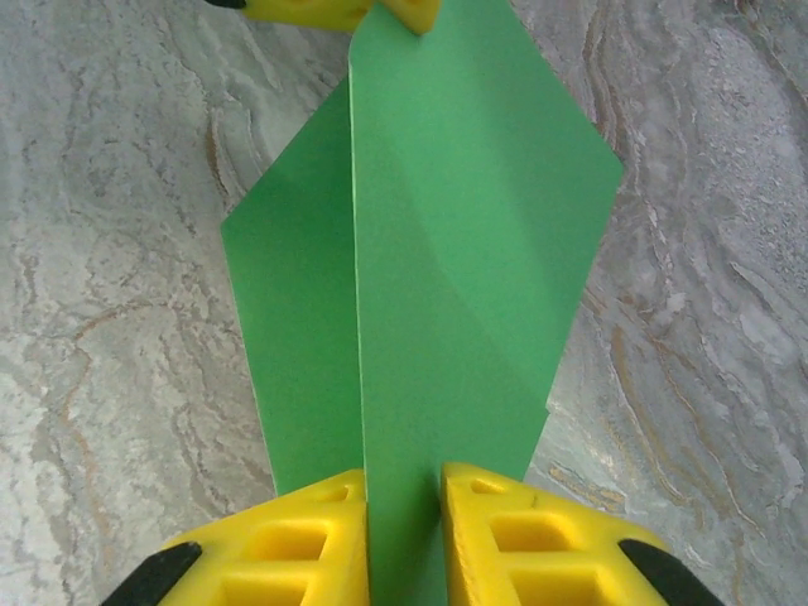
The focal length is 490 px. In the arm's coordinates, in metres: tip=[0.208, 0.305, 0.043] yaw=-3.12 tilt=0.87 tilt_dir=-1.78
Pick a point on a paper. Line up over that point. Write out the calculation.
Paper: at (467, 241)
Where the gripper would land: (411, 490)
Error right in the image: about 0.012 m
Error up in the image: about 0.051 m
Image right, in the arm's axes = (cos(yaw), sin(yaw)) = (cos(-3.12), sin(-3.12)) = (-1.000, -0.022)
Image up, in the arm's axes = (-sin(yaw), cos(yaw)) = (0.022, -1.000)
Move = error right * image right + error up * image up = 0.012 * (-1.000, -0.022) + 0.051 * (0.022, -1.000) = (-0.011, -0.051) m
Goal = tip + move = (0.208, 0.305) + (-0.011, -0.051) = (0.197, 0.254) m
Length of the move = sqrt((-0.011)^2 + (-0.051)^2) = 0.052 m
Lined up before moving (within 0.02 m)? 0.052 >= 0.02, so no
